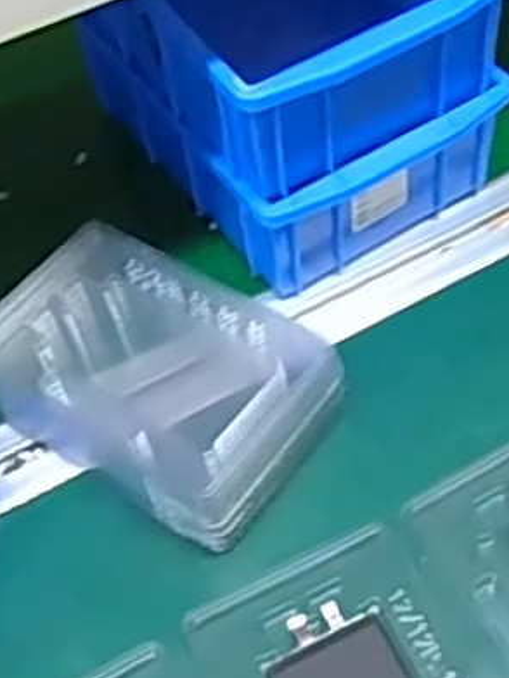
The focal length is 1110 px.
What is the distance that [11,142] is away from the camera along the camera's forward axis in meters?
0.56

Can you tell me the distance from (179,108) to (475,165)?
0.455 feet

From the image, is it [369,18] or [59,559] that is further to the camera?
[369,18]

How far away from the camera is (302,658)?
391 mm

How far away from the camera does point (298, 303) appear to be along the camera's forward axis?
49.5 centimetres

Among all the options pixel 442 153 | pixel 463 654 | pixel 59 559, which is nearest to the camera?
pixel 463 654

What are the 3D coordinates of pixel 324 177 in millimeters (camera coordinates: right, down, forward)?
(29, -66, 451)

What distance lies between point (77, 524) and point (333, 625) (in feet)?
0.35

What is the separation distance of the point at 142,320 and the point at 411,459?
13.2 cm

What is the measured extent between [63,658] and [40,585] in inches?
1.23

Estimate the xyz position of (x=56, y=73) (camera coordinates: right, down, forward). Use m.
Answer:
(-0.098, -0.132, 0.560)

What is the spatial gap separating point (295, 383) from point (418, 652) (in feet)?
0.36

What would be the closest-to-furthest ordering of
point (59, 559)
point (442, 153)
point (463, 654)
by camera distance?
point (463, 654) < point (59, 559) < point (442, 153)

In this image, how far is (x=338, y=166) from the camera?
1.484 feet

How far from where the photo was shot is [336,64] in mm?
415

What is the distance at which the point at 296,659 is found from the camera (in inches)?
15.41

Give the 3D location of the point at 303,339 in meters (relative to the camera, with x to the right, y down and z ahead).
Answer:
(0.020, 0.000, 0.438)

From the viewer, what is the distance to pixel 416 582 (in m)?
0.40

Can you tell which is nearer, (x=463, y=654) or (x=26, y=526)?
(x=463, y=654)

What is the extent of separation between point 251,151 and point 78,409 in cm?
12.1

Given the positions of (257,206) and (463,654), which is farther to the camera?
(257,206)

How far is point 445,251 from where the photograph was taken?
511mm

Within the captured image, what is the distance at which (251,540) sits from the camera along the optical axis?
42.4 cm
